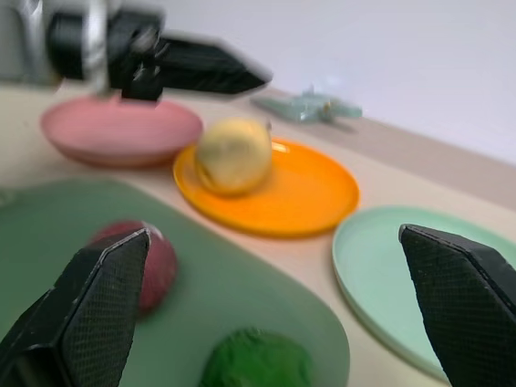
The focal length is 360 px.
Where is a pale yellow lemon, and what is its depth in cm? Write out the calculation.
Position in the image: (232, 155)
Edge pixels: (195, 156), (271, 156)
Size in the image = 271 - 195 = 76 px
Actual size ~ 7.2 cm
Depth = focal length * actual size / size in the image = 360 * 7.2 / 76 = 34.1 cm
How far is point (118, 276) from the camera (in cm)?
7.9
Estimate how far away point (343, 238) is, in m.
0.310
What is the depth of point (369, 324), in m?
0.238
